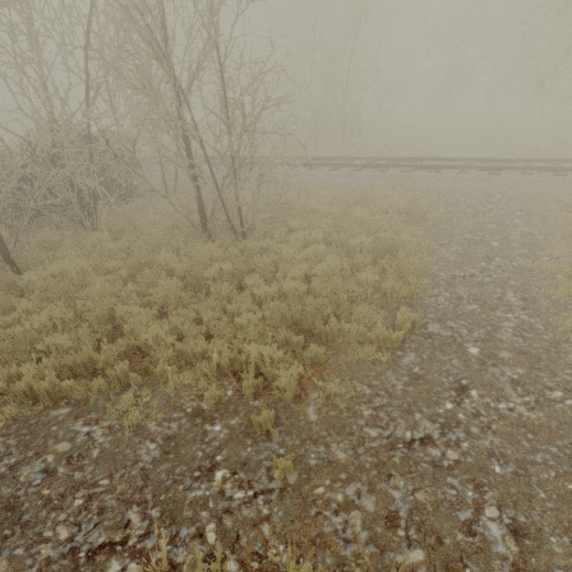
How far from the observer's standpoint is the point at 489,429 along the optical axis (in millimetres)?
4945

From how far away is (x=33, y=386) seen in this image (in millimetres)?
5923

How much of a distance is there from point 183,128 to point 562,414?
9.91 meters

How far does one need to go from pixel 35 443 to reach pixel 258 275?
194 inches

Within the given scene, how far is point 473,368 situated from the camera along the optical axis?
6006 mm

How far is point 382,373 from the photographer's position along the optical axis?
20.0ft

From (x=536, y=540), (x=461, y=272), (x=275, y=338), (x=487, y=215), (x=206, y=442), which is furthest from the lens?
(x=487, y=215)

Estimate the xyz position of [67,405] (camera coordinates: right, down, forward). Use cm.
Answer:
(-318, 175, 613)

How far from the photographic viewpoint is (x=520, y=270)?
8.80 m

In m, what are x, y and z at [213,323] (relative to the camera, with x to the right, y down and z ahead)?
(-1.28, 0.69, 7.45)

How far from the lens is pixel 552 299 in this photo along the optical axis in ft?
24.8

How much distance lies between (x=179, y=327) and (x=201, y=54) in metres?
6.81

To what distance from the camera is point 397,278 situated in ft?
26.8

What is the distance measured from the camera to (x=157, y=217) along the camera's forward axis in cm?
1308

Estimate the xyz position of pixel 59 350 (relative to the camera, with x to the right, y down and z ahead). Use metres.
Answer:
(-3.78, 1.09, 7.04)

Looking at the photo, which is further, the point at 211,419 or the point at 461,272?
the point at 461,272

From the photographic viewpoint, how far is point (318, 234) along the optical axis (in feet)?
34.6

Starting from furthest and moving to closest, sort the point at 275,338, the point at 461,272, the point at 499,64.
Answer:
the point at 499,64
the point at 461,272
the point at 275,338

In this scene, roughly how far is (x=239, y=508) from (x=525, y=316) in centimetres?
585

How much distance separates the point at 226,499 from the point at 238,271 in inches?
210

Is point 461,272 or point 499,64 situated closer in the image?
point 461,272

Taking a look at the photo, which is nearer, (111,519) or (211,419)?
(111,519)

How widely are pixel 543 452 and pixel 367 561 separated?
8.05ft
